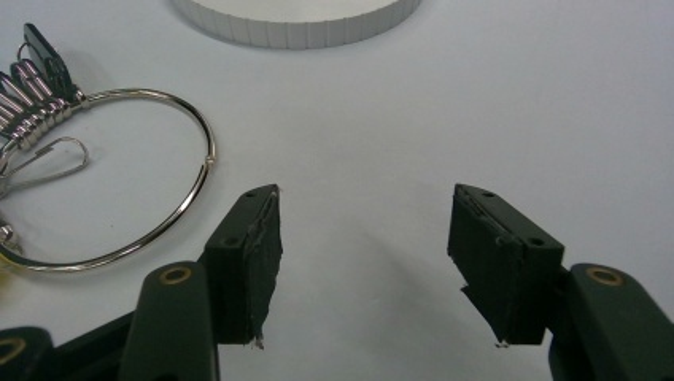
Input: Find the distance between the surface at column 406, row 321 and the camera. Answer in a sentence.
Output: The z-distance from the camera to the surface at column 406, row 321 is 11.7 cm.
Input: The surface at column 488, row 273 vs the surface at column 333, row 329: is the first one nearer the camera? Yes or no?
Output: yes
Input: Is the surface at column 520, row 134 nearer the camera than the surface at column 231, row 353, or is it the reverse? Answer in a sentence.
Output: Between the surface at column 231, row 353 and the surface at column 520, row 134, the nearer to the camera turns out to be the surface at column 231, row 353.
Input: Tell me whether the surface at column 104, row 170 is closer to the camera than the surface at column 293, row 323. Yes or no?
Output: no
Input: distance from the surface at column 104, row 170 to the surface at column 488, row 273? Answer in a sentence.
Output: The actual distance between the surface at column 104, row 170 and the surface at column 488, row 273 is close to 15.0 cm.
